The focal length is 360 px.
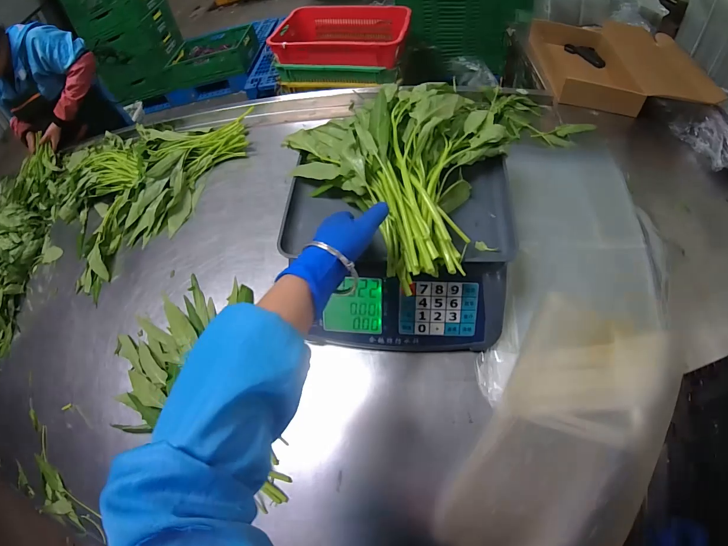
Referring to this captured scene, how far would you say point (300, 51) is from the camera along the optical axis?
1368mm

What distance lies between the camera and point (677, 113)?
695 millimetres

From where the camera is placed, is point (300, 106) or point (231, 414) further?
point (300, 106)

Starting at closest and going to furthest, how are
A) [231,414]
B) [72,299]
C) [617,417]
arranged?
1. [231,414]
2. [617,417]
3. [72,299]

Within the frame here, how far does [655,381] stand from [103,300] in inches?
44.00

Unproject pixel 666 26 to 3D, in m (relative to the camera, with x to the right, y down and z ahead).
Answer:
(1.157, -0.923, 0.762)

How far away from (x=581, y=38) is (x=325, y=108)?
0.919 m

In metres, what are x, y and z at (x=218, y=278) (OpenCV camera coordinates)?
(-0.280, 0.013, 0.659)

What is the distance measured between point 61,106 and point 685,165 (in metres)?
2.016

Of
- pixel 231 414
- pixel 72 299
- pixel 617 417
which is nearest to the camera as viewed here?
pixel 231 414

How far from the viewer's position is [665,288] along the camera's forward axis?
0.525 meters

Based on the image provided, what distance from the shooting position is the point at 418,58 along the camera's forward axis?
5.653ft

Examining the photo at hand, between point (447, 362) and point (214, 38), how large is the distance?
10.183 feet

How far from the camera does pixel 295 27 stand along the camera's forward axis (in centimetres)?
150.4

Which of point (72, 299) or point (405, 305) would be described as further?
point (72, 299)

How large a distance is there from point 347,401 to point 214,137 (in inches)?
26.87

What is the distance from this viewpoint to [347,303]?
0.532m

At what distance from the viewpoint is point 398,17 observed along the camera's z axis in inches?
56.40

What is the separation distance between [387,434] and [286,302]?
313 millimetres

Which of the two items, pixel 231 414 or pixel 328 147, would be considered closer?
pixel 231 414

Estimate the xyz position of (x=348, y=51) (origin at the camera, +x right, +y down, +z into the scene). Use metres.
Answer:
(-0.076, -0.934, 1.327)

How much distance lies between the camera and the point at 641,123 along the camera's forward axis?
737 mm

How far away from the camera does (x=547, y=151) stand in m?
0.714
